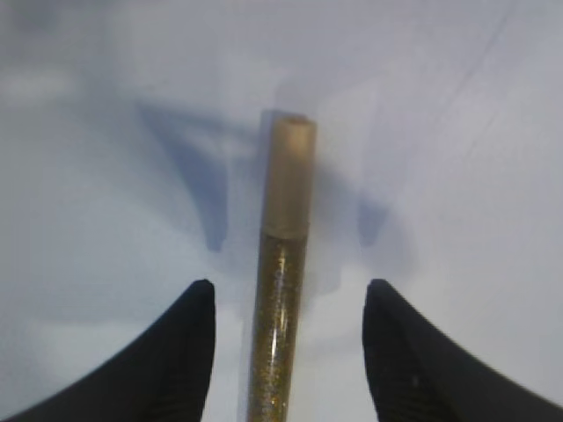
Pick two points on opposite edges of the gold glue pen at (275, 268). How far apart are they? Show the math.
Physical size ≈ 1.3 cm
Edge pixels: (259, 267), (302, 272)
Apparent size = √((302 - 259)² + (272 - 267)²) = 43 px
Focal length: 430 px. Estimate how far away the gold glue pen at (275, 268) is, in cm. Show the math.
Depth = focal length × physical size / apparent size = 430 × 1.3 / 43 = 13.0 cm
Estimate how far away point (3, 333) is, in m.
0.14
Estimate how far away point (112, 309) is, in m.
0.14
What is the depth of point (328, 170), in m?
0.12
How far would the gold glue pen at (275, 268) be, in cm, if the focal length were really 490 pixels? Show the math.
Depth = focal length × physical size / apparent size = 490 × 1.3 / 43 = 14.8 cm
